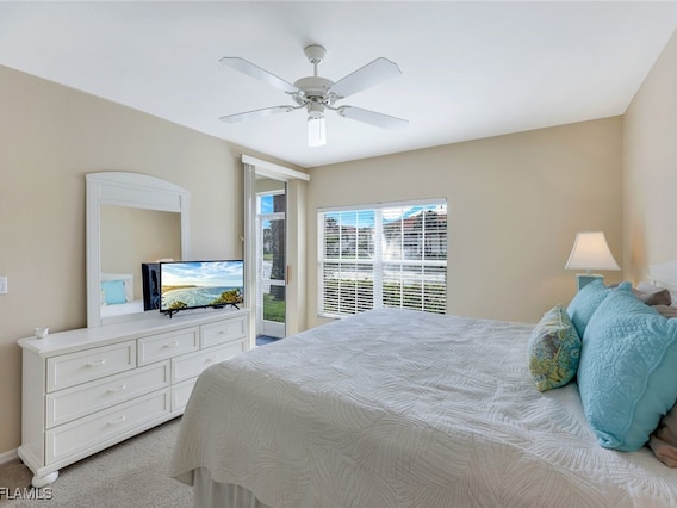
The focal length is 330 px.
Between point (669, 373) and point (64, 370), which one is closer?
point (669, 373)

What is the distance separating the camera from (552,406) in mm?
1129

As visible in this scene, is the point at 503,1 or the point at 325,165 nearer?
the point at 503,1

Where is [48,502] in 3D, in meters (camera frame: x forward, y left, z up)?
(1.85, 1.58, -1.36)

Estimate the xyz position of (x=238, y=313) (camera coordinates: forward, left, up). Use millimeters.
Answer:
(3172, 947, -567)

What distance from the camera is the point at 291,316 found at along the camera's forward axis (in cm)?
469

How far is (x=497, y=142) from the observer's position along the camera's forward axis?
3.35m

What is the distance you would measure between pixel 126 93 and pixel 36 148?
0.72 m

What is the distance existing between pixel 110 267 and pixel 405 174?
3138 millimetres

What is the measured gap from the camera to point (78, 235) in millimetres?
2531

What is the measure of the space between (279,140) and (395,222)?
169cm

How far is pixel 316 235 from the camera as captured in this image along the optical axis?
4.71m

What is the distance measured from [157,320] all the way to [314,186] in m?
2.71

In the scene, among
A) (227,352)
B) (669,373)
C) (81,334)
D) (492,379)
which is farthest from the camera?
(227,352)

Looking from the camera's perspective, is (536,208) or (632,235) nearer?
(632,235)

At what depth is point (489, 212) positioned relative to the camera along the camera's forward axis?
342cm

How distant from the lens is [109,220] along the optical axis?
2682 millimetres

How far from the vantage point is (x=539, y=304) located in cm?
317

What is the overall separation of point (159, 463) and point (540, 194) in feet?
12.6

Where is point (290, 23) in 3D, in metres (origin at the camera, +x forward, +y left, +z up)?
(1.74, 0.25, 1.22)

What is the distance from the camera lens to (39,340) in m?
2.20

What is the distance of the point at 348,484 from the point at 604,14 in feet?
8.08

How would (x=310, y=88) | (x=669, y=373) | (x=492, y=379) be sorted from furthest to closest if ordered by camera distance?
(x=310, y=88), (x=492, y=379), (x=669, y=373)
